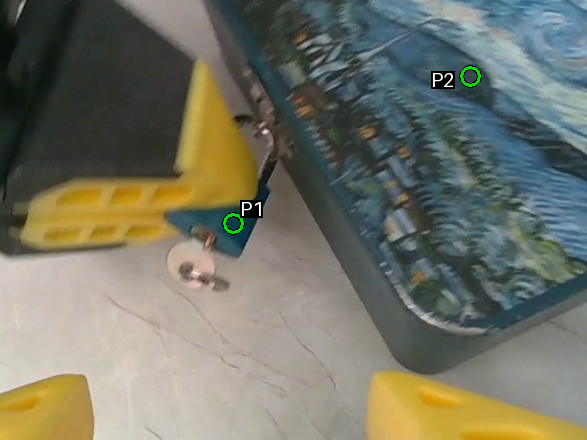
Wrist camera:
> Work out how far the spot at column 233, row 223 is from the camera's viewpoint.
Maybe 0.154 m.
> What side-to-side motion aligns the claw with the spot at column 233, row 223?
0.002 m right to line up with the spot at column 233, row 223.
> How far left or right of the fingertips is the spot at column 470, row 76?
It comes to 0.059 m right.
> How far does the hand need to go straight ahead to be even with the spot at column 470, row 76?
Roughly 0.061 m.
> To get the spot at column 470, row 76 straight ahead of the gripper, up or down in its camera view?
That's a move up.
